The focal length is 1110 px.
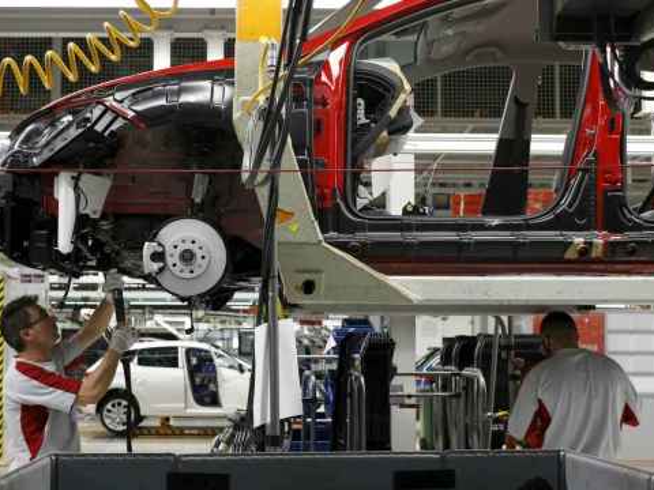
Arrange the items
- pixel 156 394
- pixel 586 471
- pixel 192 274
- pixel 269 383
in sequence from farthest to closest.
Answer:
1. pixel 156 394
2. pixel 192 274
3. pixel 269 383
4. pixel 586 471

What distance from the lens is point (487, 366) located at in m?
7.63

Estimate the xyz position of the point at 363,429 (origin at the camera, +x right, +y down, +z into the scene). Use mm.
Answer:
(152, 776, 4661)

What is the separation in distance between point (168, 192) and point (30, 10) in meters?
3.76

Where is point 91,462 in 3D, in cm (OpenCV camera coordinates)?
(-61, 57, 289)

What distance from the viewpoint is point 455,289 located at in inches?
152

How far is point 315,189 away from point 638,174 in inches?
127

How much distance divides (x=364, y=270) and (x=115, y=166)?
146cm

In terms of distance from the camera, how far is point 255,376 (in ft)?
11.6

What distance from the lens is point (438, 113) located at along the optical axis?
375 inches

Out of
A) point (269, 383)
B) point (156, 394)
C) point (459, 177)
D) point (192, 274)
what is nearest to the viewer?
point (269, 383)

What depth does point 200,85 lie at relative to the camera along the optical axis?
4491mm

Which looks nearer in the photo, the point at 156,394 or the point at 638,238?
the point at 638,238

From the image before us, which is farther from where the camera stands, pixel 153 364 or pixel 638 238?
pixel 153 364

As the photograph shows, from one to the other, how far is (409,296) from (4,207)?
2.08 meters

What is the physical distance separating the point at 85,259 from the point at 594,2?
277cm

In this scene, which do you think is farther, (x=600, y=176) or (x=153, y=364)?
(x=153, y=364)

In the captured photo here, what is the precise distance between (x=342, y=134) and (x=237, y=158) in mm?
644

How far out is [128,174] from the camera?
4959 millimetres

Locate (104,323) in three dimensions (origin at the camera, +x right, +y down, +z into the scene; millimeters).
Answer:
(-969, 341, 4822)

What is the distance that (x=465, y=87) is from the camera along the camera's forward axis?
8643 millimetres

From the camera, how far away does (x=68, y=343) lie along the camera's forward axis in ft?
15.4

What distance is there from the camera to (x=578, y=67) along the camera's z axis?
5.70 m
